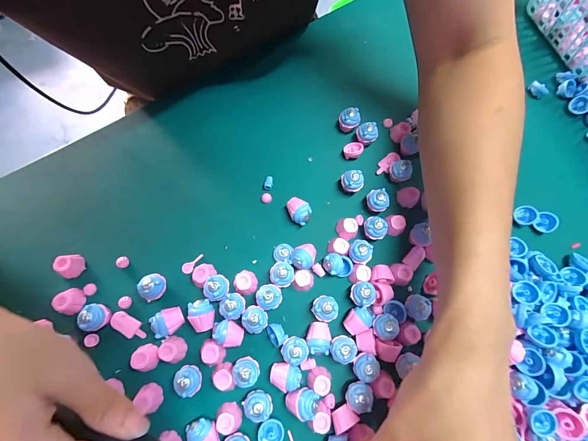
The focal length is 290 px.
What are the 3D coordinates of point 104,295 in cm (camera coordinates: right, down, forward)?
(-16.1, 6.4, 24.6)

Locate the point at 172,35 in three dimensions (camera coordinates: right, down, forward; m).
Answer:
(-0.097, -0.148, 0.231)

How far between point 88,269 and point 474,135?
0.327 m

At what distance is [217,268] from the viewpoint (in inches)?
10.15

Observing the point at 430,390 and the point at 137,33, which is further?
the point at 137,33

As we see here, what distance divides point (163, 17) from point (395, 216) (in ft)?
0.793

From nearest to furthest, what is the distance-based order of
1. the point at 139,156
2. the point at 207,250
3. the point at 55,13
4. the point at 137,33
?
the point at 55,13
the point at 137,33
the point at 207,250
the point at 139,156

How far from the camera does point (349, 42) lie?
13.51 inches

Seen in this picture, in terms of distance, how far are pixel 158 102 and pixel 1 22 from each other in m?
1.650

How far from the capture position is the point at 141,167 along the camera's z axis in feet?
0.955

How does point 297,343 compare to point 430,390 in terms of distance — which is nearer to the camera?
point 430,390

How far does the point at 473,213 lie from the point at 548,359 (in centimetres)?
14.1

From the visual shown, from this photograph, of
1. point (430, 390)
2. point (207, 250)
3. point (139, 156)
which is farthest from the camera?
point (139, 156)

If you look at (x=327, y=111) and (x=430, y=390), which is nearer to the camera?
(x=430, y=390)

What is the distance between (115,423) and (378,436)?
15.4cm

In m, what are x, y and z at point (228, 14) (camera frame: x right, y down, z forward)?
(-0.054, -0.171, 0.241)

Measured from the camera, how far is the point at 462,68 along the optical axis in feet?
0.698

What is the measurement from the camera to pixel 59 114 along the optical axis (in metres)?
1.118

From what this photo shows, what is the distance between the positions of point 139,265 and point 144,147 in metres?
0.122

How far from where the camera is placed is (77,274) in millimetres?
249

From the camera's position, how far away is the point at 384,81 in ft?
1.062

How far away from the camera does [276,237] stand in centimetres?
27.0

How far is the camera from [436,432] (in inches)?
5.95
